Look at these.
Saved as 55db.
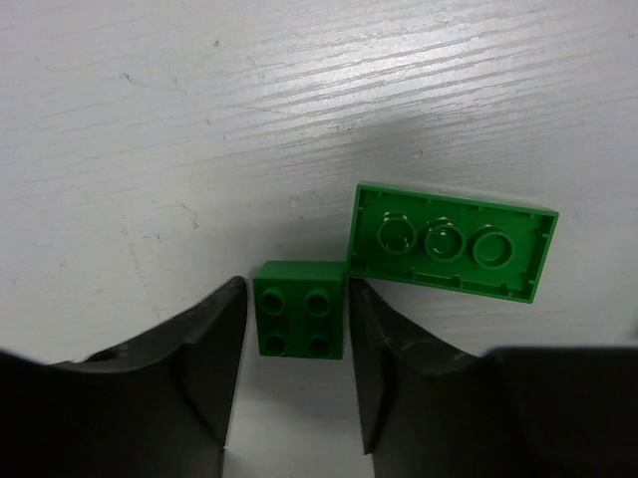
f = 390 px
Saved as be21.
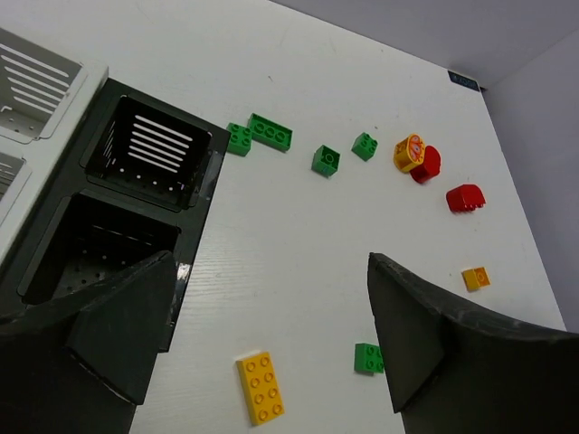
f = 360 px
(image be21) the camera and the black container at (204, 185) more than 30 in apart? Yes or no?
no

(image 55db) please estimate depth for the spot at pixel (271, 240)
It's 6.0 in away.

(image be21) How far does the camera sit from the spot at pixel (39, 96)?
About 12.2 in from the camera.

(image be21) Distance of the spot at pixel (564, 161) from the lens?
29.5 in.

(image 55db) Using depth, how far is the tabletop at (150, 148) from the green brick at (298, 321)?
About 3.4 in.

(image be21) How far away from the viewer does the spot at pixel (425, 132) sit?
27.1 in.

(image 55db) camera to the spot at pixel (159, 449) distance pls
Maybe 2.7 in.

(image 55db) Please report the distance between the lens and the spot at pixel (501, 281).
The camera is 5.3 in from the spot at pixel (501, 281).

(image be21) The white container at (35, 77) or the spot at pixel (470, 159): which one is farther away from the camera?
Looks like the spot at pixel (470, 159).

